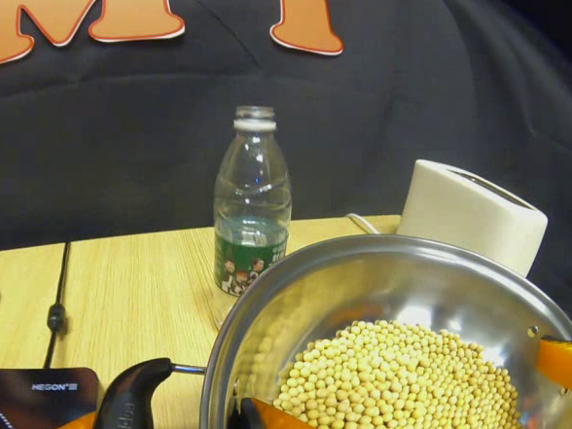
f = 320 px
[request] Tell me if the spot at x=200, y=352 is nearer to the camera than 20 inches.
[reply] Yes.
[request] Do you think the spot at x=172, y=111 or the spot at x=415, y=144 is closer to the camera? Reply in plain English.
[reply] The spot at x=172, y=111 sits closer.
[request] distance from camera to the round steel pot at x=379, y=279? Reply in plain English.
[reply] About 8.7 inches from the camera.
[request] I want to know how far the spot at x=229, y=104 is from the camera. Reply in plain English.
[reply] I'd estimate 21.0 inches.
[request] Compute the depth of the spot at x=217, y=90 in camera coordinates. Reply in plain English.
[reply] It's 20.2 inches away.
[request] how far away is the spot at x=238, y=183 from the camera in this shot
Reply in plain English.
[reply] I'd say 8.9 inches.
